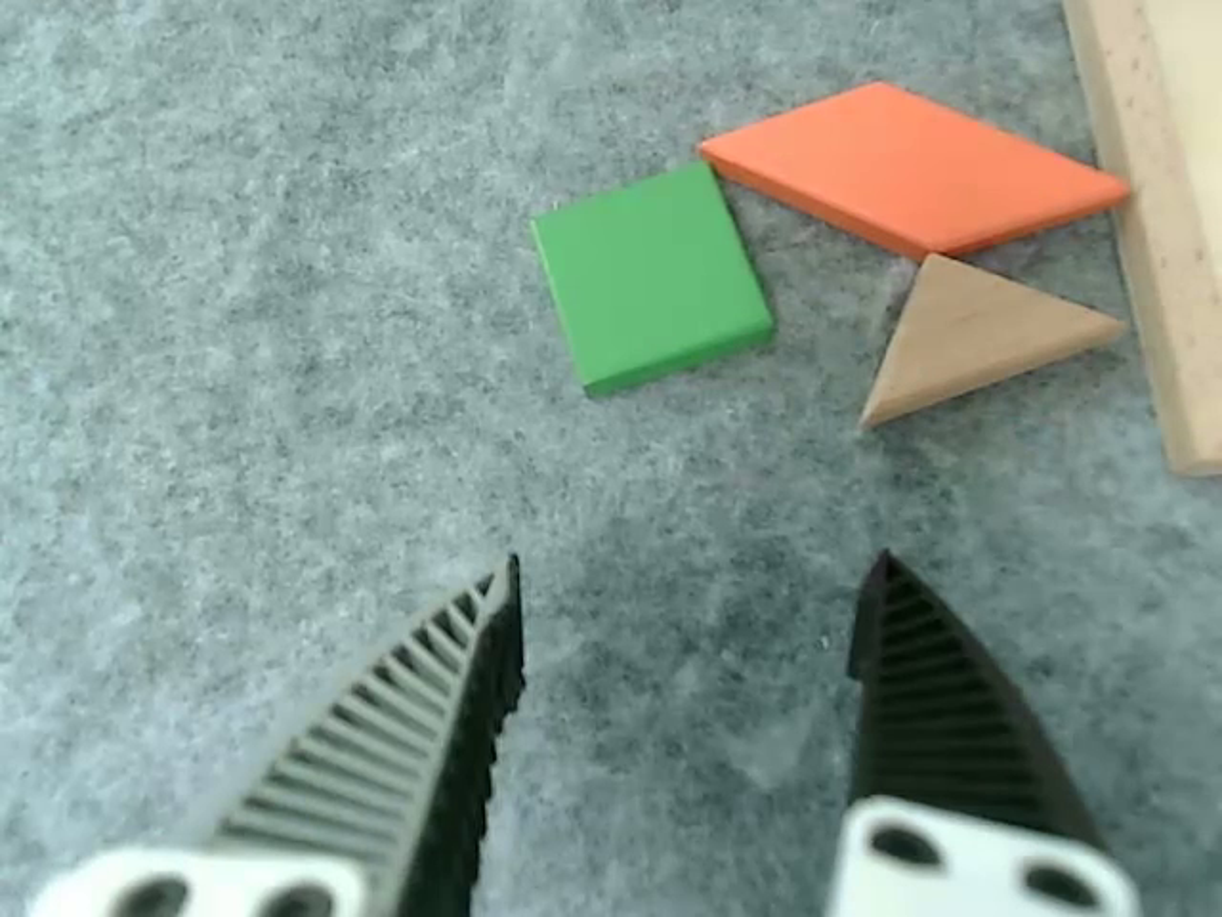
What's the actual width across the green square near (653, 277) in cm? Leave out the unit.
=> 3.2
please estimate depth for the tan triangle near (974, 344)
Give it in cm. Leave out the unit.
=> 13.7
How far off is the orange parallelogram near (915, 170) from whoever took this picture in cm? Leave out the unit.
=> 14.6
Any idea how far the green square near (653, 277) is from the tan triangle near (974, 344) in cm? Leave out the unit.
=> 5.2
